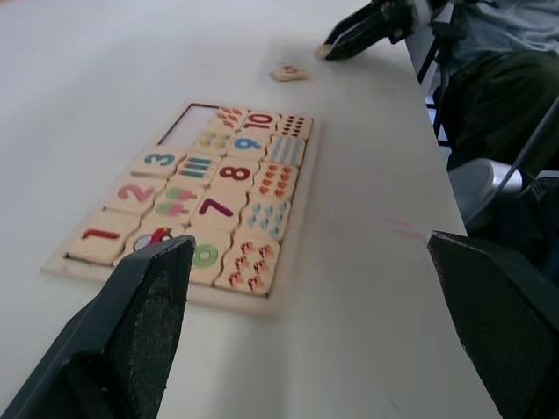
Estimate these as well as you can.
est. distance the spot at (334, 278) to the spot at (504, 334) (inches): 4.7
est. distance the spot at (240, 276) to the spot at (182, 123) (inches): 6.9
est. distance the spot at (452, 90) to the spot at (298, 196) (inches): 33.6
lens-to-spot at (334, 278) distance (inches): 7.4
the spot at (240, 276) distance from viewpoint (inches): 7.2
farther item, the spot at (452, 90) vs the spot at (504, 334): spot at (452, 90)
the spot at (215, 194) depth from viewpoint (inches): 9.0
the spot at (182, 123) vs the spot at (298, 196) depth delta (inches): 2.7
